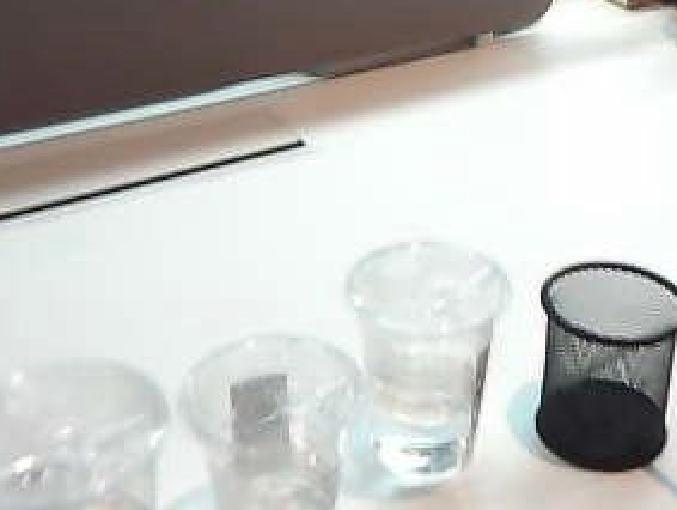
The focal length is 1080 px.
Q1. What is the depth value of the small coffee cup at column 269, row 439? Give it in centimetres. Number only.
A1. 55.5

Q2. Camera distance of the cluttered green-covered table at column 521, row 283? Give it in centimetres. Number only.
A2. Not visible.

